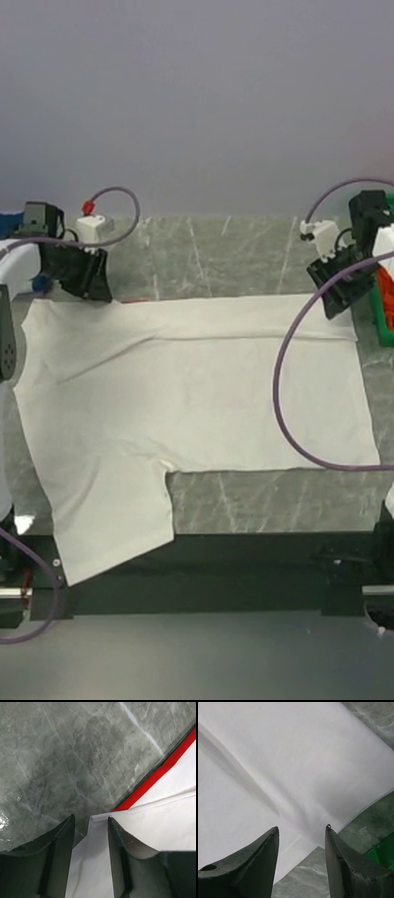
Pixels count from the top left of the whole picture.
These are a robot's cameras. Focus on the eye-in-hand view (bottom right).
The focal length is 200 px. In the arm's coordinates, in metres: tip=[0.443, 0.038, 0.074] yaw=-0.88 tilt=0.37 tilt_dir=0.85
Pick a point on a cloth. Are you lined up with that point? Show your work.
Cloth: at (244, 763)
Spot straight below the gripper: (307, 797)
Gap right in the image ≈ -0.059 m
Gap up in the image ≈ 0.035 m
Image right, in the arm's axes = (cos(yaw), sin(yaw)) = (cos(-0.88), sin(-0.88)) = (0.637, -0.771)
Image up, in the arm's axes = (-sin(yaw), cos(yaw)) = (0.771, 0.637)
Move = gap right · image right + gap up · image up = -0.059 · (0.637, -0.771) + 0.035 · (0.771, 0.637) = (-0.011, 0.068) m
New position = tip + move = (0.443, 0.038) + (-0.011, 0.068) = (0.432, 0.106) m
Length of the move = √((-0.011)² + 0.068²) = 0.069 m
Lined up (within 0.02 m)? 0.069 ≥ 0.02, so no
